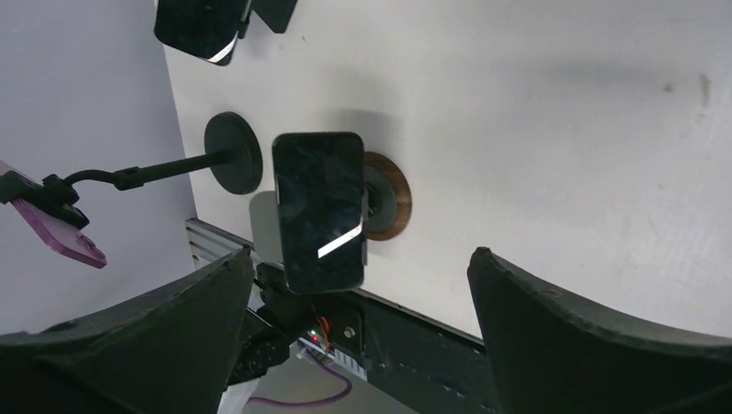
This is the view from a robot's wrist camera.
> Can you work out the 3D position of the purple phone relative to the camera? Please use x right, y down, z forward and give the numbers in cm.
(-27.0, 2.3, 32.8)
